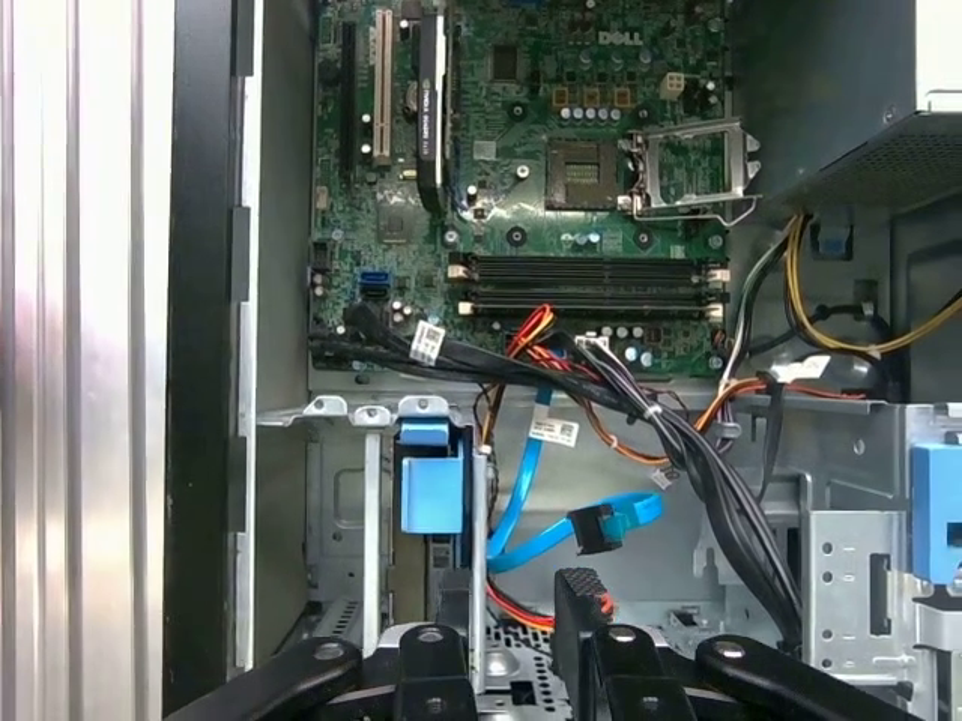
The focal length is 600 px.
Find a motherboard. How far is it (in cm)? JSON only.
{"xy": [492, 181], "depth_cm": 35.5}
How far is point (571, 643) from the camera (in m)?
0.128
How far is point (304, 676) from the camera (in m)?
0.097
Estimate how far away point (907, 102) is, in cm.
22.0
